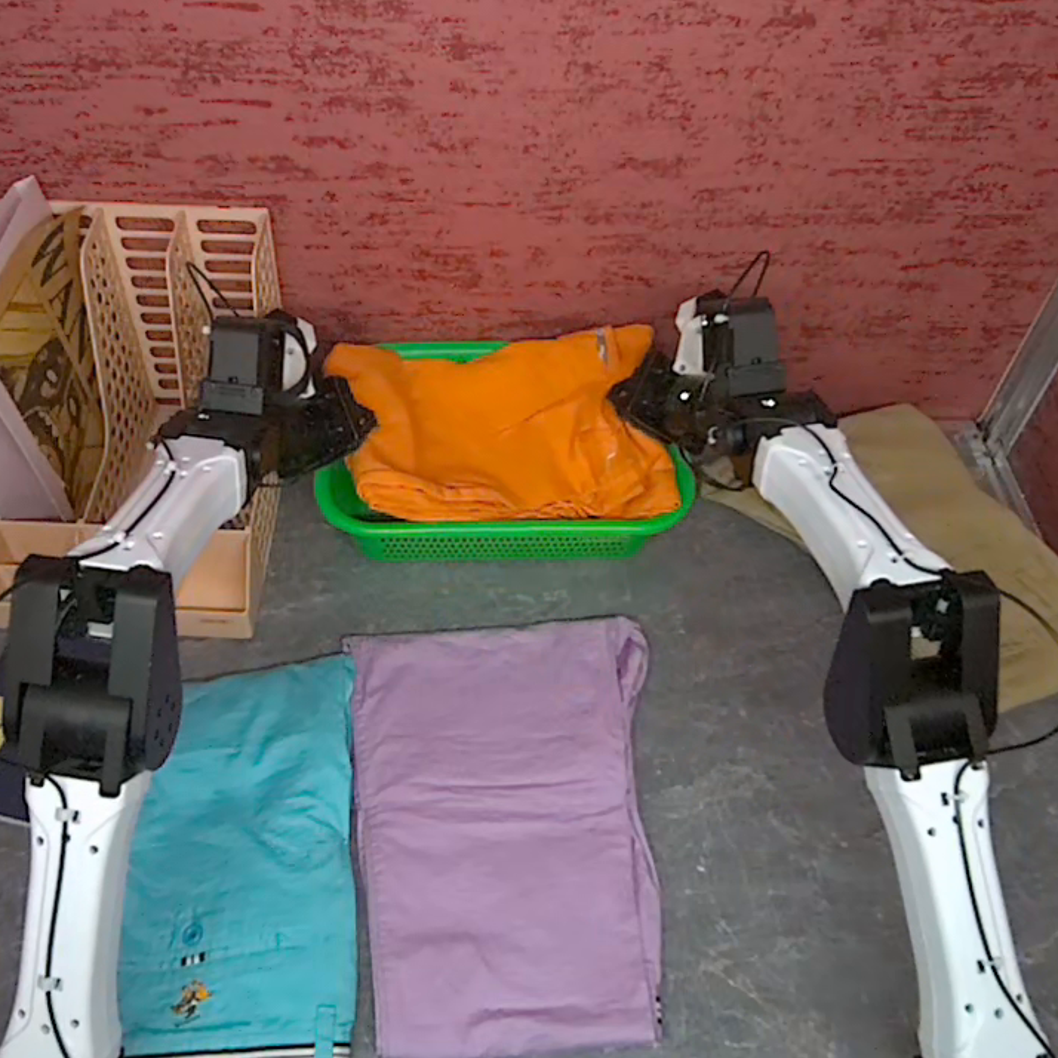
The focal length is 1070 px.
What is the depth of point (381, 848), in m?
0.894
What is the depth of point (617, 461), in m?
1.062
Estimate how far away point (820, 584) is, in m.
1.089
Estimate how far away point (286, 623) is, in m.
1.064
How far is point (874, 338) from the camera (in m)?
1.181
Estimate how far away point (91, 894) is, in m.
0.649
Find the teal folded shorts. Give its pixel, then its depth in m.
(239, 963), 0.823 m
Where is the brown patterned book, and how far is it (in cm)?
(33, 338), 99.8 cm
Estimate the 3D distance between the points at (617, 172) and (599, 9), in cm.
15.7
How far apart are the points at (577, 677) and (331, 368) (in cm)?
40.4
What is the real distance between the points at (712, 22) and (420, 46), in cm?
24.7
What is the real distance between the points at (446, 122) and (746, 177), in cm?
29.0
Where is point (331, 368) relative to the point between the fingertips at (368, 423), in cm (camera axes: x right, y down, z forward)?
-4.1, -6.1, 4.2
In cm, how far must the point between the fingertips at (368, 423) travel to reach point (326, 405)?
10.6
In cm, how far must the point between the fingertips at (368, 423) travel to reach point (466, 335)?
18.2
